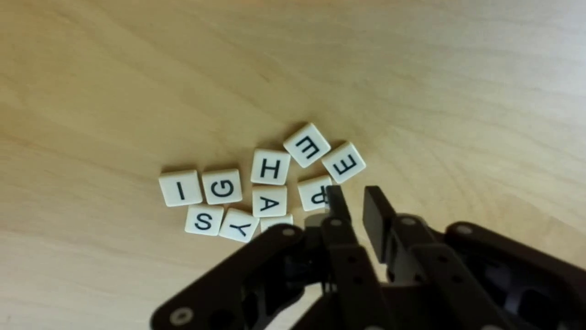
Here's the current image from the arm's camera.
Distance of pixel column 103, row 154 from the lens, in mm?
About 163mm
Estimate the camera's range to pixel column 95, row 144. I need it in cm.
About 16.0cm
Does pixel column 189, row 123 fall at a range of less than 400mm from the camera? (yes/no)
Yes
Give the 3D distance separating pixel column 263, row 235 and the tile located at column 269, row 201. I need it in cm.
About 6.7cm
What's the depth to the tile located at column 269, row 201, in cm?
About 18.6cm
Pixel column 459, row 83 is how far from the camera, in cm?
About 17.5cm
